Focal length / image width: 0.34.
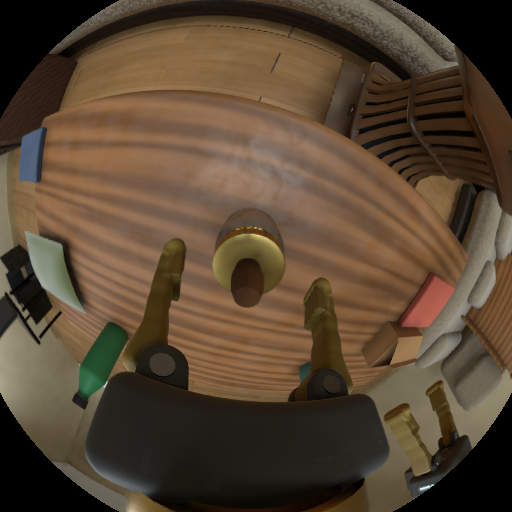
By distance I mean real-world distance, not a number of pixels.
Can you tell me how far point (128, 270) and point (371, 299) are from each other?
46.3cm

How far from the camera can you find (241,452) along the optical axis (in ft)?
0.066

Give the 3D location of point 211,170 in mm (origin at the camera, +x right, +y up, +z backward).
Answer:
(-54, 104, -191)

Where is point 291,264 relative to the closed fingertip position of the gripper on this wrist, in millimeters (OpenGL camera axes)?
(57, 2, -116)

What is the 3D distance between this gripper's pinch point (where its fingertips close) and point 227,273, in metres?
0.025

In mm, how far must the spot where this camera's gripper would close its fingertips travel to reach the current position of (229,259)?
22

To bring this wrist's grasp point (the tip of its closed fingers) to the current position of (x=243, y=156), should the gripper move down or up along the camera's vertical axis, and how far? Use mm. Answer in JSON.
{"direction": "up", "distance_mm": 133}

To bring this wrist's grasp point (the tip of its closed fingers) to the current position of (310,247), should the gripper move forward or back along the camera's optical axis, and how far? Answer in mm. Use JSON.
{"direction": "forward", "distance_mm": 104}

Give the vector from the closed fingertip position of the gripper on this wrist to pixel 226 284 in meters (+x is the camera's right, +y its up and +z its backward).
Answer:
(-0.022, -0.012, -0.020)

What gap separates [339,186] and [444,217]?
48.37 inches

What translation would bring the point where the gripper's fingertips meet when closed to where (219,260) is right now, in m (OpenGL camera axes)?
(-0.026, 0.010, -0.009)

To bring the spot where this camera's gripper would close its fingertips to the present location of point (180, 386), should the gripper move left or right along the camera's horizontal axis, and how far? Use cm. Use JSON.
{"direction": "left", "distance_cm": 1.8}

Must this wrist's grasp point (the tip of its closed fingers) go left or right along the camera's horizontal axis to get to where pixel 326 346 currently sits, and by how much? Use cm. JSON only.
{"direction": "right", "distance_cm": 4.2}

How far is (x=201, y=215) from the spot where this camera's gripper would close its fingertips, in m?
0.124

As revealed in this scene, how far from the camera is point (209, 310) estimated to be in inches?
11.34

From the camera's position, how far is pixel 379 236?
9.15 inches

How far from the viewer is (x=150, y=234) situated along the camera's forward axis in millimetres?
225

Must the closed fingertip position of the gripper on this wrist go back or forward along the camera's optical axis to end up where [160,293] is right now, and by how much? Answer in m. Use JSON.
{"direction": "back", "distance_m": 0.060}

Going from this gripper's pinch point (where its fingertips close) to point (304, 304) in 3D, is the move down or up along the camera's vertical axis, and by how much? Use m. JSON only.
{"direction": "down", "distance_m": 0.026}

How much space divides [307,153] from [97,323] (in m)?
0.626
